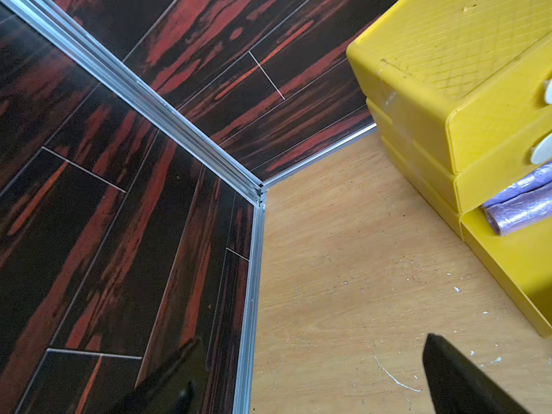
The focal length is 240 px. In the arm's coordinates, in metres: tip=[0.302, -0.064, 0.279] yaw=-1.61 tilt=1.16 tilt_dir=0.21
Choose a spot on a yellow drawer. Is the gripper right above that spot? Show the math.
Yellow drawer: pixel (454, 65)
Where the gripper would land: (423, 379)
Gap right in the image ~ 0.113 m
Gap up in the image ~ 0.198 m
Image right, in the arm's axes = (cos(yaw), sin(yaw)) = (cos(-1.61), sin(-1.61)) = (-0.039, -0.999)
Image up, in the arm's axes = (-sin(yaw), cos(yaw)) = (0.999, -0.039)
Move = gap right * image right + gap up * image up = 0.113 * (-0.039, -0.999) + 0.198 * (0.999, -0.039) = (0.193, -0.121) m
Goal = tip + move = (0.302, -0.064) + (0.193, -0.121) = (0.495, -0.185) m
Distance to move = sqrt(0.193**2 + (-0.121)**2) = 0.228 m
Lined up (within 0.02 m)? 0.228 >= 0.02, so no
